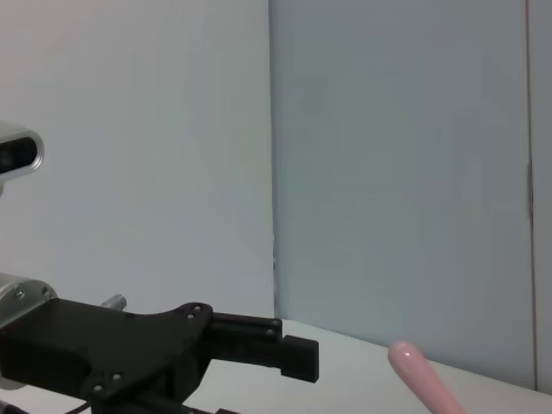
| distance from the surface at (x=426, y=351) to the spoon handle near (x=443, y=400) (centimetres) | 47.2 |
| the surface at (x=27, y=79) vs the spoon handle near (x=443, y=400) depth delta (centimetres) | 49.7 |
| distance between the surface at (x=155, y=184) and the surface at (x=442, y=362) (centimetres) | 39.3 |
| camera-nearest of the surface at (x=424, y=153) and the surface at (x=407, y=368) | surface at (x=407, y=368) |
| depth at the surface at (x=370, y=82) (centimetres) | 79.5 |
